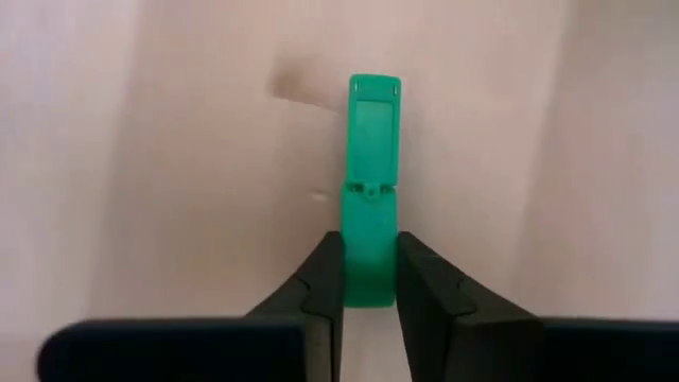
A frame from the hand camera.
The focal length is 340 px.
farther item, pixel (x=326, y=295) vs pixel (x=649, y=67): pixel (x=649, y=67)
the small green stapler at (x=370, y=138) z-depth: 101 mm
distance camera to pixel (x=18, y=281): 115 mm
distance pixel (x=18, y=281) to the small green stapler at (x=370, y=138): 127 mm
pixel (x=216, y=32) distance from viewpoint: 113 mm
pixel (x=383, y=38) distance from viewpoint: 116 mm
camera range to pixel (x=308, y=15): 114 mm
